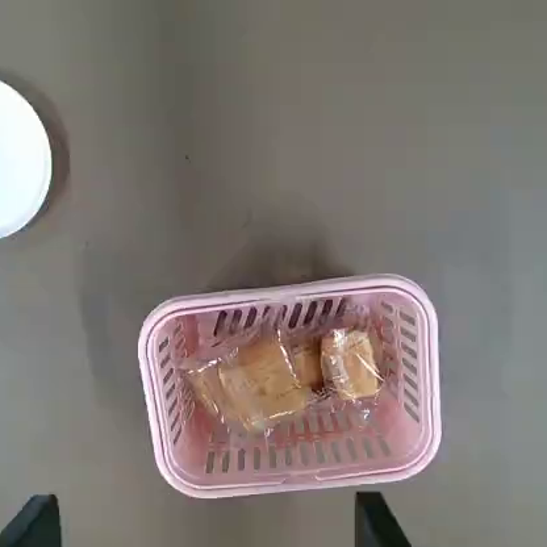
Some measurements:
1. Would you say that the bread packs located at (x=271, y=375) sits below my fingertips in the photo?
No.
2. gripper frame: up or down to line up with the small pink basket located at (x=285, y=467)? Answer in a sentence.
The gripper should go down.
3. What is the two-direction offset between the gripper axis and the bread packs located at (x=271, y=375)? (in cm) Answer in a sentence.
It's 3.8 centimeters right and 4.1 centimeters down in the gripper's frame.
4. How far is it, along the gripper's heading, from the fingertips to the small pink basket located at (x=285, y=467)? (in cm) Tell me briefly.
About 32.9 centimeters along the axis.
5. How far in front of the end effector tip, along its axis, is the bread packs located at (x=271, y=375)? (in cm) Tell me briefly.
34.1 centimeters along the approach axis.
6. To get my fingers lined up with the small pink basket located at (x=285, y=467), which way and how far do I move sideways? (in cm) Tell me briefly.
Close to 5.3 centimeters right.
